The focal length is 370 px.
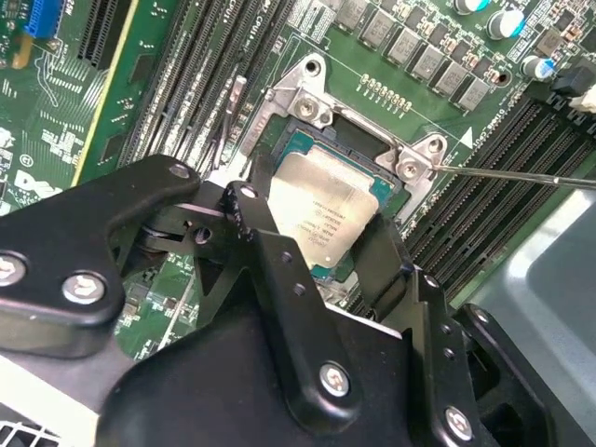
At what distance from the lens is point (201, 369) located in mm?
59

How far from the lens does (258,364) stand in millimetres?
65

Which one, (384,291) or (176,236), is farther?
(384,291)

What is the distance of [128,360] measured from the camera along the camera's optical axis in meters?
0.06

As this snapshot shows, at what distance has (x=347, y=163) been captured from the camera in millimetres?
143

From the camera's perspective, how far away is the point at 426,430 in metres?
0.06

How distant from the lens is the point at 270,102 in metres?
0.14

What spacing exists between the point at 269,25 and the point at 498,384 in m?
0.13

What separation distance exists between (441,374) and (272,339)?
0.04 metres

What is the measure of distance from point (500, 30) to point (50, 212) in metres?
0.14

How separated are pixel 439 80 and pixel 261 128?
0.07m

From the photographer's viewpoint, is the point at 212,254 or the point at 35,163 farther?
the point at 35,163

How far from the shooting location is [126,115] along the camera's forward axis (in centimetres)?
12.8

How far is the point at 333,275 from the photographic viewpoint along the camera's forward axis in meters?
0.17

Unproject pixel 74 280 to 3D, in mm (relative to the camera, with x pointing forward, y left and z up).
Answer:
(59, 36, -10)

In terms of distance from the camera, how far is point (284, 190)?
14.1 centimetres

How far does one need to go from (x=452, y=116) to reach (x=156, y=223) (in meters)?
0.11

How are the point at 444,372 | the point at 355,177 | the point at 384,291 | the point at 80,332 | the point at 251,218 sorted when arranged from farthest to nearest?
the point at 355,177 → the point at 384,291 → the point at 251,218 → the point at 444,372 → the point at 80,332

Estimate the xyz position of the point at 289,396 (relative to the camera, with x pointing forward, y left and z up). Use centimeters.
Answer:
(6.0, 0.1, -2.9)

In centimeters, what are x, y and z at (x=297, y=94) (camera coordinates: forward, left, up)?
(13.5, 0.0, 4.7)

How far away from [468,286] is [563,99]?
8.9cm

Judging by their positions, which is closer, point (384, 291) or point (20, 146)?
point (384, 291)

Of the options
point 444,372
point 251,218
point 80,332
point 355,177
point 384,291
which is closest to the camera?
point 80,332
